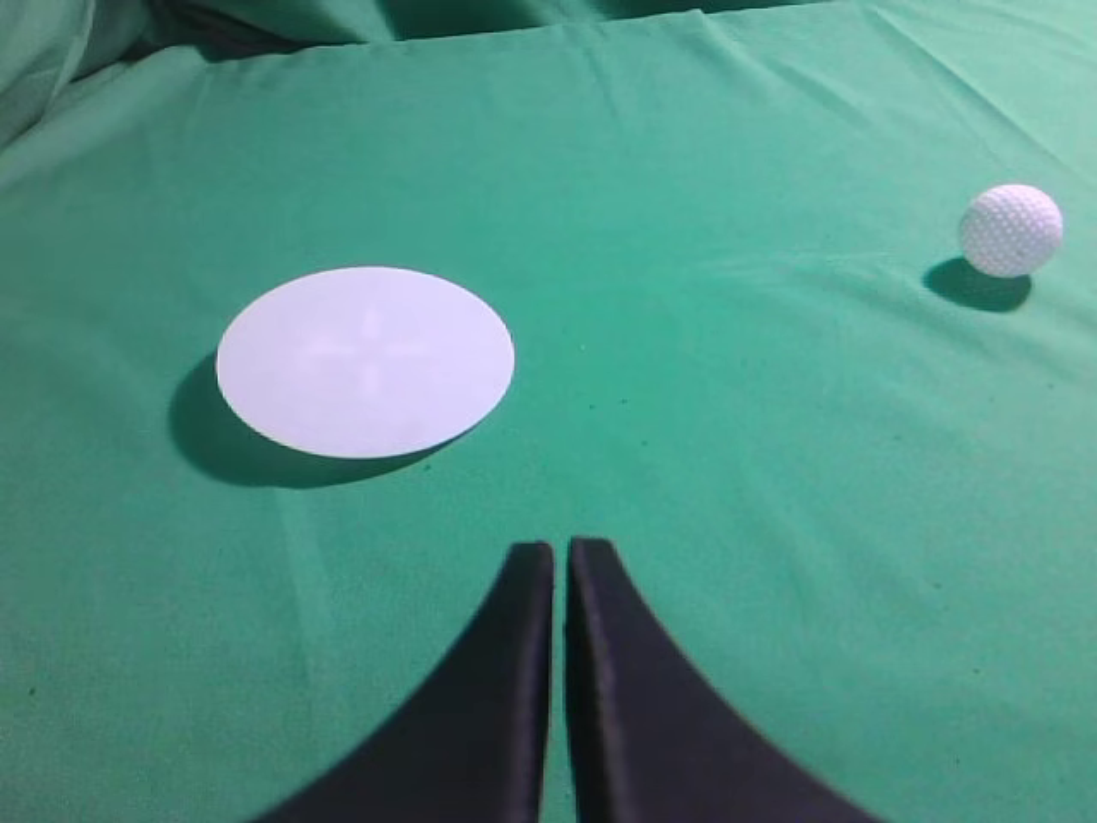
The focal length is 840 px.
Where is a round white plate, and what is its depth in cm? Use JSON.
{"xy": [364, 360], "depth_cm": 34.5}
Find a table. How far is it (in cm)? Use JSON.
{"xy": [720, 395], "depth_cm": 33.0}
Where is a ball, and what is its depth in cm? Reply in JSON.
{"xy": [1008, 230], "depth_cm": 35.6}
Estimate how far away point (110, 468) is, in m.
0.312
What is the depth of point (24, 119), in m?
0.517
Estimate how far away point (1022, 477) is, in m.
0.291
